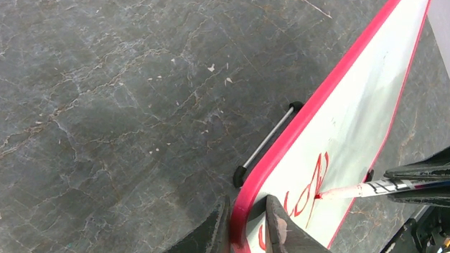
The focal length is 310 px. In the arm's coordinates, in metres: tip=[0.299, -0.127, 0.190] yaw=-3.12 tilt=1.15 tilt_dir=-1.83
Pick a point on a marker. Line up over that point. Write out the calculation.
Marker: pixel (380, 187)
Spot straight below the gripper: (150, 214)
Offset right in the image ≈ 0.112 m
Offset up in the image ≈ 0.014 m
Image right, in the arm's axes = (cos(yaw), sin(yaw)) = (cos(-3.12), sin(-3.12)) = (-1.000, -0.022)
Image up, in the arm's axes = (-sin(yaw), cos(yaw)) = (0.022, -1.000)
Move = offset right · image right + offset up · image up = 0.112 · (-1.000, -0.022) + 0.014 · (0.022, -1.000) = (-0.112, -0.016) m
Target = tip + move = (0.299, -0.127) + (-0.112, -0.016) = (0.187, -0.143) m
Length of the move = √((-0.112)² + (-0.016)²) = 0.113 m
Lined up before moving (within 0.02 m)? 0.113 ≥ 0.02, so no
